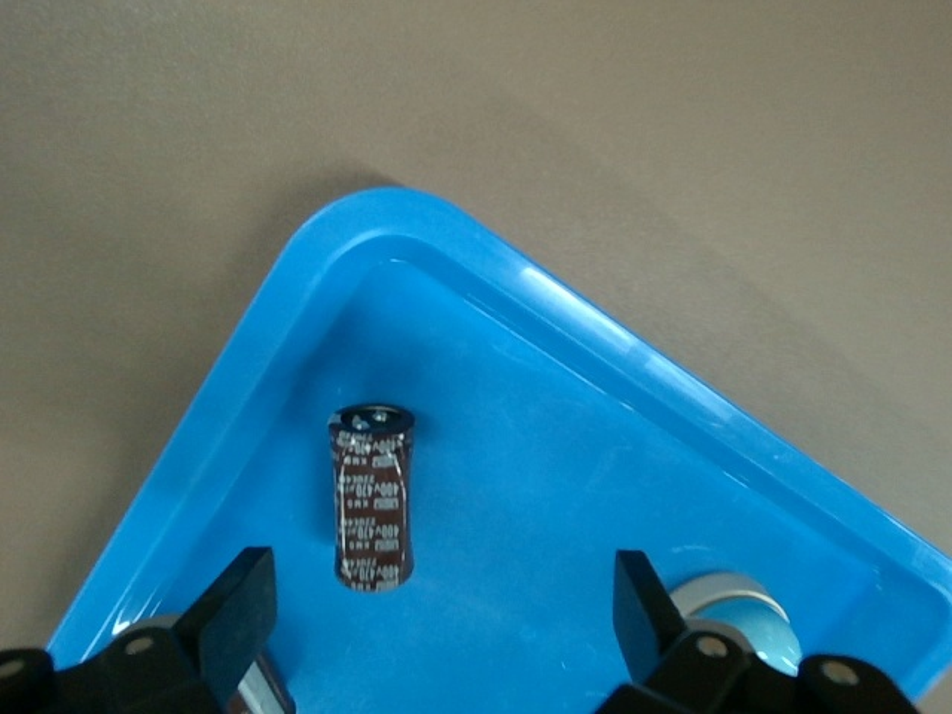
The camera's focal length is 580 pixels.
[request] Length of the dark brown capacitor in m? Digits only.
[reply] 0.065
[request] What's the actual width across the dark brown capacitor in m? Digits only.
[reply] 0.024
[request] Say the depth of the dark brown capacitor. (Unit: m) Digits only.
[reply] 0.194
